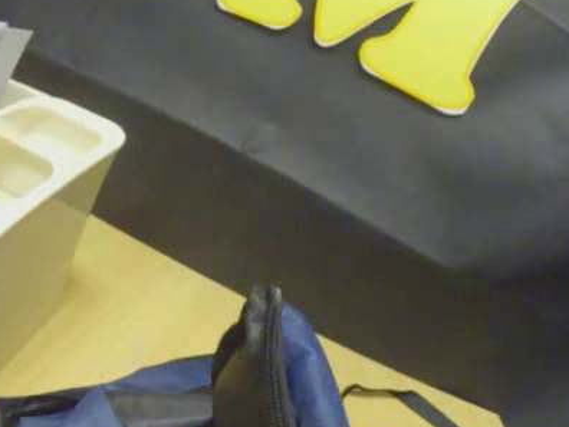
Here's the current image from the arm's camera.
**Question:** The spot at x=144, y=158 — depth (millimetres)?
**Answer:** 607 millimetres.

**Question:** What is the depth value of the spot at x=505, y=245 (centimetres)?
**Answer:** 52.0 centimetres.

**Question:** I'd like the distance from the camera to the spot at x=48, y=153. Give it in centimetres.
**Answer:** 33.7 centimetres.

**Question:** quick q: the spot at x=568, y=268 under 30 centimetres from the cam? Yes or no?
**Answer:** No.

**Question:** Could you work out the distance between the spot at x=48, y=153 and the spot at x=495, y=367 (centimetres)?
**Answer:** 61.2 centimetres.

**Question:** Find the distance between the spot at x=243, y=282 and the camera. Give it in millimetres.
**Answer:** 623 millimetres.

